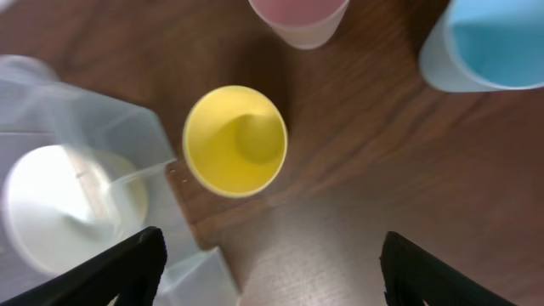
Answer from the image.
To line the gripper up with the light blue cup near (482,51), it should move 17.9 cm to the right and 5.3 cm up.
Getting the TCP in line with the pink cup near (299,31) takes 2.0 cm to the right and 6.8 cm up.
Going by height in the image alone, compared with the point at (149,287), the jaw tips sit higher.
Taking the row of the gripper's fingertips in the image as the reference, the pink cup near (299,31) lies above it.
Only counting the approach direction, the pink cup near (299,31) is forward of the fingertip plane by 13.3 cm.
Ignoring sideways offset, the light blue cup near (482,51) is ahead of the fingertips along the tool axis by 17.5 cm.
